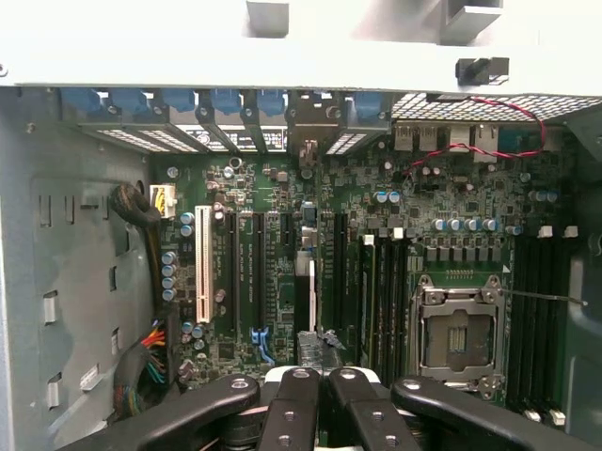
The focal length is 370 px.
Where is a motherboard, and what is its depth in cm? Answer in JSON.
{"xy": [372, 251], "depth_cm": 25.6}
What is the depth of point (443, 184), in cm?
28.4
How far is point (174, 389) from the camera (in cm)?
26.0
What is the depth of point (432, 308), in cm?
28.5
